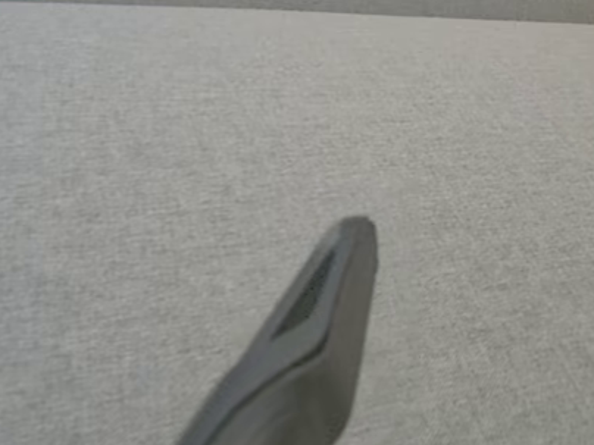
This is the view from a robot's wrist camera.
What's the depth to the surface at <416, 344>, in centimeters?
19.1 cm
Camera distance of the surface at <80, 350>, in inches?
7.5 in
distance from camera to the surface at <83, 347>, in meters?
0.191 m
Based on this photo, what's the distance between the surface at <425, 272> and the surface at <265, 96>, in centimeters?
10.9 cm
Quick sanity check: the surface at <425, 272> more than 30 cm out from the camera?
no
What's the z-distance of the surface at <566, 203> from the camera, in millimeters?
240 mm
